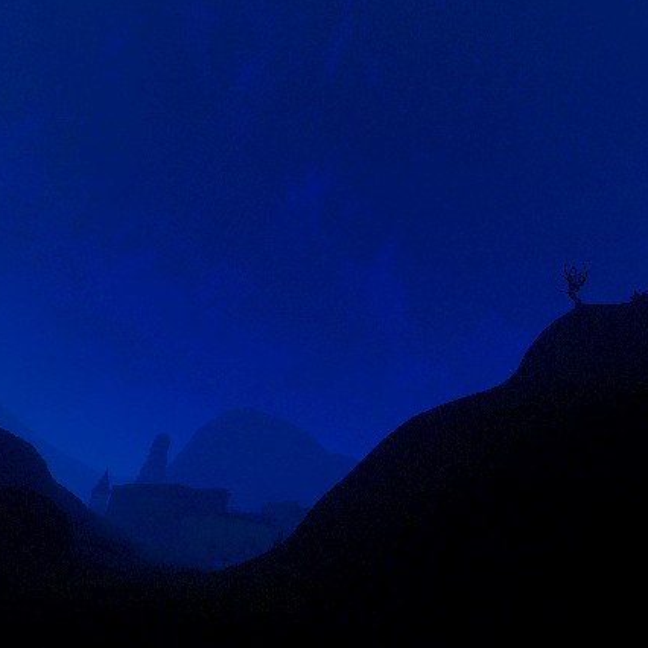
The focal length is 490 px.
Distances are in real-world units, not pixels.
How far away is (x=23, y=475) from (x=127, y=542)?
1551 cm

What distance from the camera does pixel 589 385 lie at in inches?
796

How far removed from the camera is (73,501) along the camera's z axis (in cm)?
5405

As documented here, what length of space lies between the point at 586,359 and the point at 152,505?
71939 millimetres

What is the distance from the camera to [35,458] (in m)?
48.0

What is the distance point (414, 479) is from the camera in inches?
821

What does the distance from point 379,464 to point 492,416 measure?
692cm

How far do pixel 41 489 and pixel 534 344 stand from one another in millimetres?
41328

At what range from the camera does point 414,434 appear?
26505 millimetres

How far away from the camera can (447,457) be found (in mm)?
20365

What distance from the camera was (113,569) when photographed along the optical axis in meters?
24.9

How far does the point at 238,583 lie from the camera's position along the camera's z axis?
1840 cm

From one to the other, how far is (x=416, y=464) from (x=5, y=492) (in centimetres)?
1919

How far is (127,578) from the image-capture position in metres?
22.1

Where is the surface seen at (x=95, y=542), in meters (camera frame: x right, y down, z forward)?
(-16.33, 15.70, 35.25)

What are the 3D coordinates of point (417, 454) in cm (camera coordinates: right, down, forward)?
(473, 650, 2358)

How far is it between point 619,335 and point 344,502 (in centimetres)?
2050

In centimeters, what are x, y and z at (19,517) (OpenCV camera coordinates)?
(-1331, 856, 2203)
